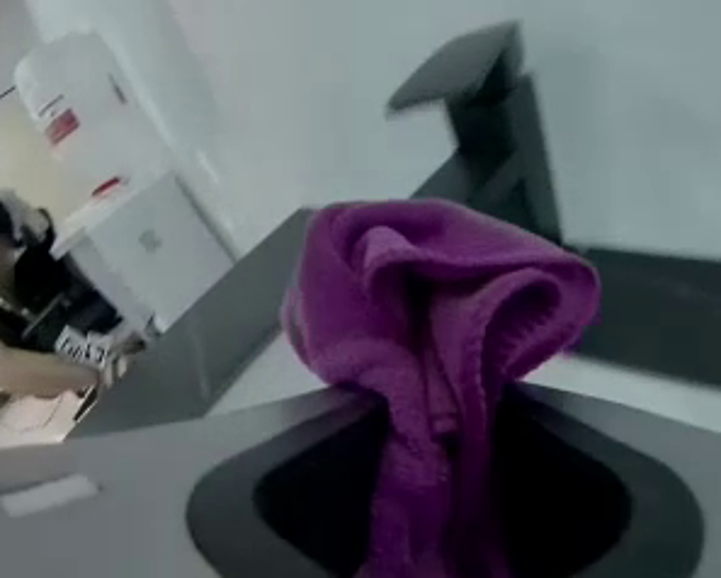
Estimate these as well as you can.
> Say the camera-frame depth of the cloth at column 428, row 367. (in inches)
~3.9 in
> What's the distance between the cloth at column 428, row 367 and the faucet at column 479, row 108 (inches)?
~5.4 in
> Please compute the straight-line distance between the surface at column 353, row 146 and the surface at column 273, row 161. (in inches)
~8.3 in
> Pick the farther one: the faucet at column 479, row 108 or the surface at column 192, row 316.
The surface at column 192, row 316
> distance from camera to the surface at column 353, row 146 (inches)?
~15.5 in
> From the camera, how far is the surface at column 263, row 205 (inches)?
~28.3 in
